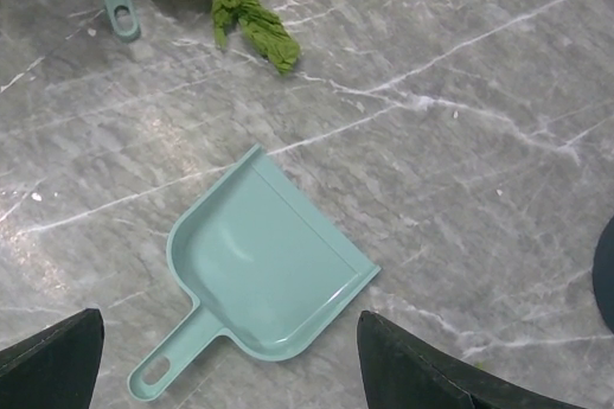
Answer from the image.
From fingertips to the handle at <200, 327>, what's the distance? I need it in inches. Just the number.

8.2

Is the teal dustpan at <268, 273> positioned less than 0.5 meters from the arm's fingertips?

yes

